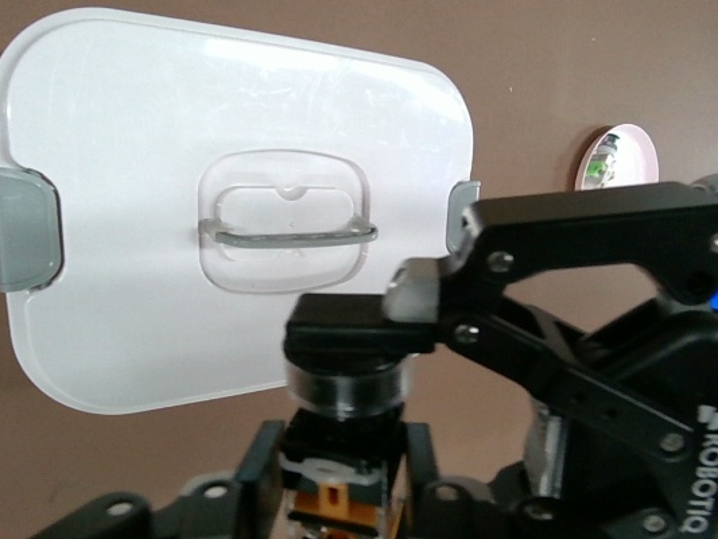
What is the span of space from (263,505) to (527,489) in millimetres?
76

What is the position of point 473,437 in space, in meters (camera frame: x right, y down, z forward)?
(0.159, 0.233, 0.719)

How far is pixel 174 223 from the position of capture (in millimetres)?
322

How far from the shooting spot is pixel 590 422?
124 millimetres

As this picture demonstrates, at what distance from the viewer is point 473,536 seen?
104 millimetres

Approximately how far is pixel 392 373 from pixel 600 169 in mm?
701

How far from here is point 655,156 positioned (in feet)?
2.560

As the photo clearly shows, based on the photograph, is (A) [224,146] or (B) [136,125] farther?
(A) [224,146]

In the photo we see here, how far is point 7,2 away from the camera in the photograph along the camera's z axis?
1.256 feet

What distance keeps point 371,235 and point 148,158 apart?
0.489 ft

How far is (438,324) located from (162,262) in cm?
24.7

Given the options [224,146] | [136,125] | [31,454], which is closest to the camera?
[136,125]

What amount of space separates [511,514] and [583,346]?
48mm

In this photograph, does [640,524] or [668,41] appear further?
[668,41]

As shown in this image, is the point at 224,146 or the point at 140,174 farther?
the point at 224,146

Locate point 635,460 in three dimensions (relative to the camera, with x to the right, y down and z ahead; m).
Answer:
(0.072, 0.049, 0.132)

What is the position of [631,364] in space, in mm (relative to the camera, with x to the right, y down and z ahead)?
(68, 24, 127)

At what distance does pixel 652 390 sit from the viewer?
0.419ft

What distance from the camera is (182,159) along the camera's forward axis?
0.317m

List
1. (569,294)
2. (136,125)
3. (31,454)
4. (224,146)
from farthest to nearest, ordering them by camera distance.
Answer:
(569,294) → (31,454) → (224,146) → (136,125)

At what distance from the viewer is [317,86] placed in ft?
1.151

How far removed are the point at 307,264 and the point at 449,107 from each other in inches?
6.56

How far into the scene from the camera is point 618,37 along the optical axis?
2.337 feet
